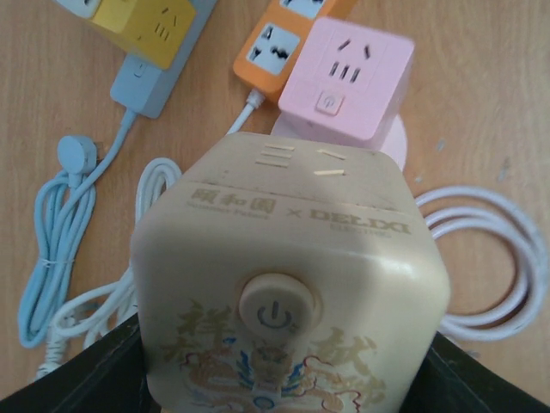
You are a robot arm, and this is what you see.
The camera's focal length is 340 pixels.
Input: How far away from the viewer does point [456, 400] sit, in cm? Number only.
Output: 5.0
Input: Distance of point [53, 239] from the lens, in cm? Number only.
Output: 32.5
Input: Tell me how far it is between point [119, 297] and point [132, 298]. Answer in cm. Number only.
Output: 1.7
Input: What's the depth to point [363, 379], in cm? Number only.
Output: 6.2
Input: Depth ordering question: point [19, 372] in front of point [436, 222] relative to the camera?
Output: no
Input: Compute the depth of point [132, 298] in camera coordinates. Answer in cm. Number only.
Output: 29.3
Input: Judge whether point [119, 297] lies more than 40 centimetres away from the camera.
Output: no
